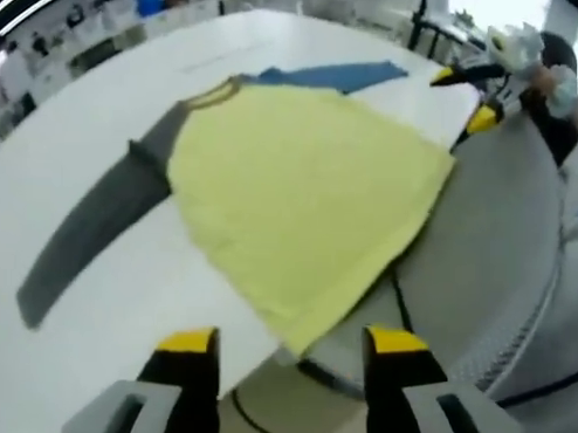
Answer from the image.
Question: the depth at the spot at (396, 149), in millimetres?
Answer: Around 346 mm

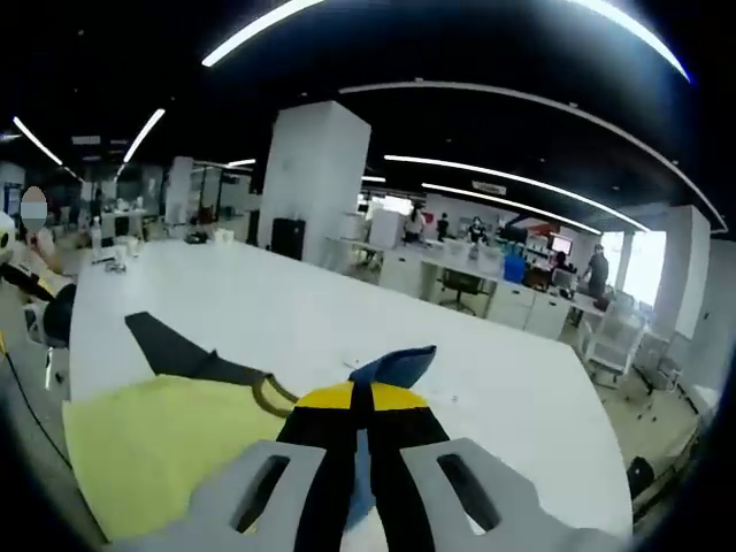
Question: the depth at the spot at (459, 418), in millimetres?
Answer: Around 381 mm

